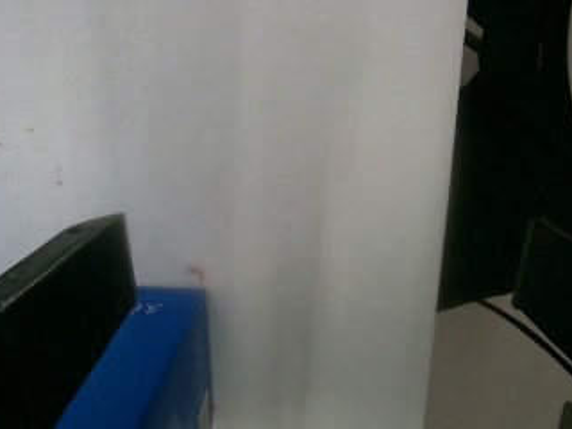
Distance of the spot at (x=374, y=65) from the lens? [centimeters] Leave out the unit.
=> 20.3
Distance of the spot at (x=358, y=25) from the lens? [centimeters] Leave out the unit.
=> 19.8
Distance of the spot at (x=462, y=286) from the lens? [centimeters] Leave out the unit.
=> 37.5
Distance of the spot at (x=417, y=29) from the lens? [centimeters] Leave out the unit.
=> 19.8
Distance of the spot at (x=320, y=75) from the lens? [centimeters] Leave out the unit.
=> 20.4
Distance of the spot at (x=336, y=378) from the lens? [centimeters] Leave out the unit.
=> 25.0
